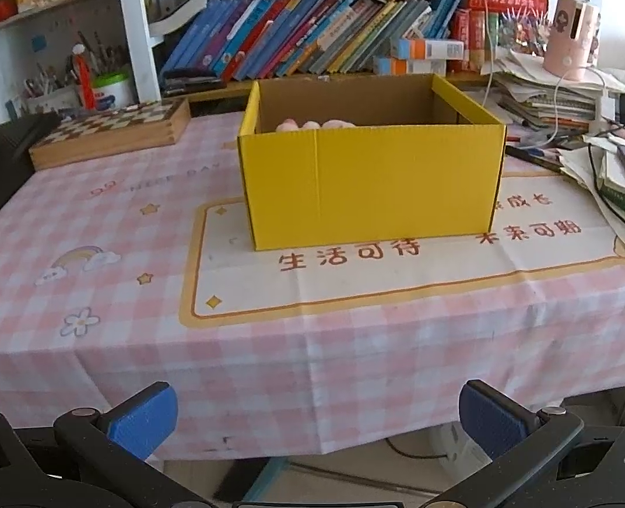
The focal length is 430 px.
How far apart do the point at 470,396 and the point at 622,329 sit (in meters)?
0.382

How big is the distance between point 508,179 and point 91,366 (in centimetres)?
52.8

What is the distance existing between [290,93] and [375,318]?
1.088 ft

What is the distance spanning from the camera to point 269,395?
0.369 meters

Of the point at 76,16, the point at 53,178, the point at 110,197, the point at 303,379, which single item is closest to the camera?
the point at 303,379

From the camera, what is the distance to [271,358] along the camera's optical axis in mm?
343

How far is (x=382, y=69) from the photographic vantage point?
82.8cm

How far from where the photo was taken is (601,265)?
1.231 ft

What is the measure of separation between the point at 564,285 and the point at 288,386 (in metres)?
0.270

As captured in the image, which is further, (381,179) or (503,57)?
(503,57)

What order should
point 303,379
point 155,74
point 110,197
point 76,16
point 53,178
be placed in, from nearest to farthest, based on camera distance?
point 303,379, point 110,197, point 53,178, point 155,74, point 76,16

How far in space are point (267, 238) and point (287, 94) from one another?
224 mm

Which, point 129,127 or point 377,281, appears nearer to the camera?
point 377,281

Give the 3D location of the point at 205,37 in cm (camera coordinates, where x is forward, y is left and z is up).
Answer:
(80.5, 22.1, 45.1)

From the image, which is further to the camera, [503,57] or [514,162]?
[503,57]

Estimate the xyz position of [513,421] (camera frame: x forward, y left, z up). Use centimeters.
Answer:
(9.0, -4.8, -3.9)

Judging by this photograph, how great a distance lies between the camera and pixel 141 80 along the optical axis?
29.89 inches

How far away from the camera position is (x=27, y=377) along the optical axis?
0.340 meters

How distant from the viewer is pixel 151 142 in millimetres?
685

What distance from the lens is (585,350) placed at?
1.257ft

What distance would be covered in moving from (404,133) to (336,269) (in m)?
0.135

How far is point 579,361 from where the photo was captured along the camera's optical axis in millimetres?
394

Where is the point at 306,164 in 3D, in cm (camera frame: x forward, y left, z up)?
(37.1, 0.5, 7.8)
